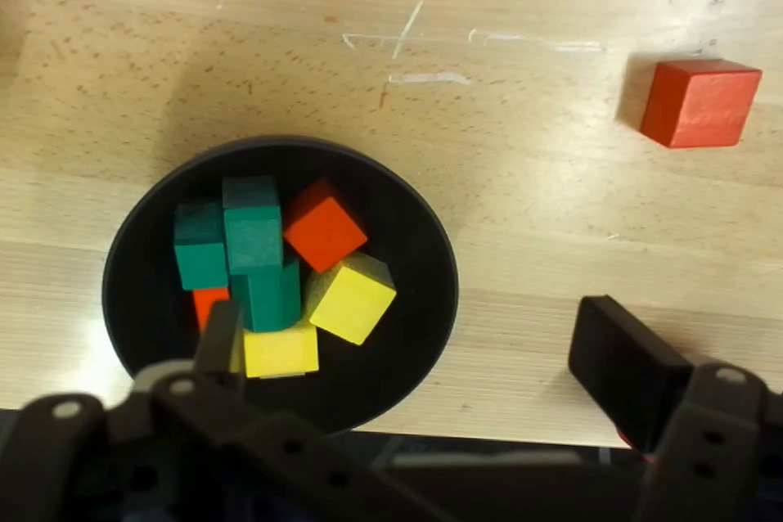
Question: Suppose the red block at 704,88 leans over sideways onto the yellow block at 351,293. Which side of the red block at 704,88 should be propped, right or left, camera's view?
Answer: left

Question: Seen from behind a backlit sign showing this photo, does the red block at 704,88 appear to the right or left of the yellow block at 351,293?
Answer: left

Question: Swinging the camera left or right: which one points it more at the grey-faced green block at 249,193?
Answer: left

